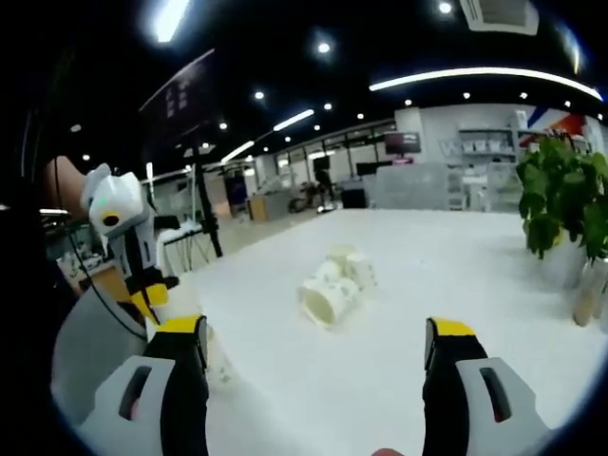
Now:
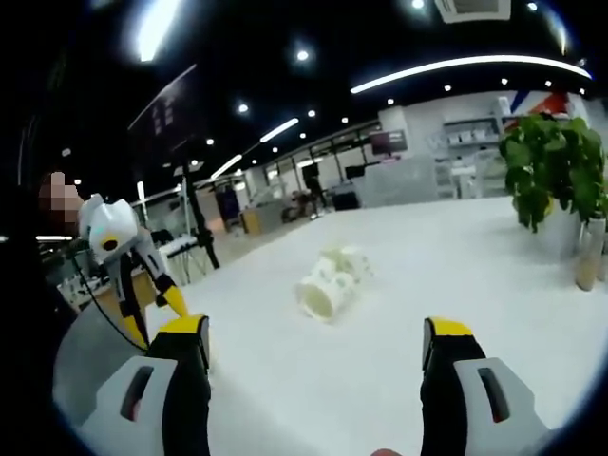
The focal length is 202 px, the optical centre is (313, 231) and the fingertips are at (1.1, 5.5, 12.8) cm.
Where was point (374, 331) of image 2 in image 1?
[374, 343]
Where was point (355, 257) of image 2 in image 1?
[361, 265]
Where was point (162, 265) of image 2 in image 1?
[155, 257]
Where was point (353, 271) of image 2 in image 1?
[358, 278]
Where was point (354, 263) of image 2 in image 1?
[359, 271]
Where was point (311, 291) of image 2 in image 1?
[313, 295]
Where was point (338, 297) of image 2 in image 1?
[340, 305]
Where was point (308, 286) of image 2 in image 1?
[311, 291]
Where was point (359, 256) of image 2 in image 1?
[365, 265]
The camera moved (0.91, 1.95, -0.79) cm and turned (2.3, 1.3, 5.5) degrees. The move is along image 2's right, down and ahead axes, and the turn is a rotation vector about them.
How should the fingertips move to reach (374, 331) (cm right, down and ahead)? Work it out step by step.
Same point in image 1: (374, 343)
Lens distortion: too large to triangulate
Depth by eye ≈ 26.0 cm
Right of the camera ≈ 8.9 cm
Down from the camera ≈ 14.6 cm
Offset = (right, down, depth) − fingertips = (8.9, 14.6, 26.0) − (1.1, 5.5, 12.8) = (7.8, 9.1, 13.2) cm
Between the fingers? no
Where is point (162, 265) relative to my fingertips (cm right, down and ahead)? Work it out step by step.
Same point in image 1: (155, 257)
Lens distortion: too large to triangulate
Depth by eye ≈ 20.0 cm
Right of the camera ≈ -19.1 cm
Down from the camera ≈ 4.3 cm
Offset = (right, down, depth) − fingertips = (-19.1, 4.3, 20.0) − (1.1, 5.5, 12.8) = (-20.2, -1.2, 7.2) cm
Between the fingers? no
